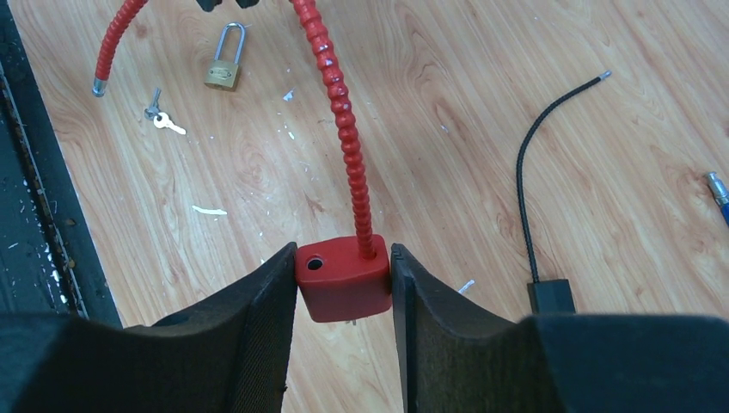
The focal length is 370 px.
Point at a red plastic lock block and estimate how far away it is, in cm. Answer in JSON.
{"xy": [345, 284], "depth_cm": 13.1}
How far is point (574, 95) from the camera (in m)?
0.378
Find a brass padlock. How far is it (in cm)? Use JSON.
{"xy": [223, 72], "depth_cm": 36.4}
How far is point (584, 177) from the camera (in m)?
0.363
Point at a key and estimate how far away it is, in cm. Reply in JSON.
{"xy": [162, 122], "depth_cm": 36.5}
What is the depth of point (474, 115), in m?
0.373
